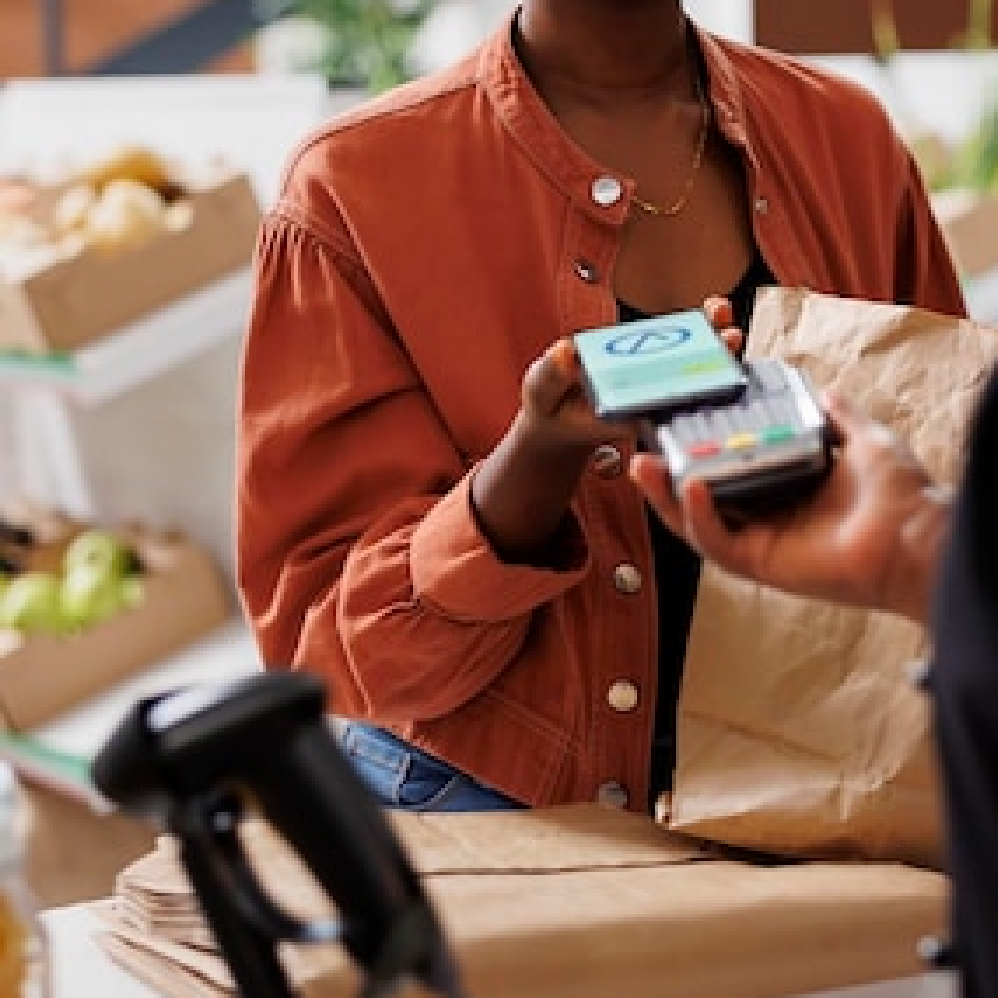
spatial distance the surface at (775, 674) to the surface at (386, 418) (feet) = 1
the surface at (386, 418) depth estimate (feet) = 7
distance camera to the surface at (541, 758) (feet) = 7
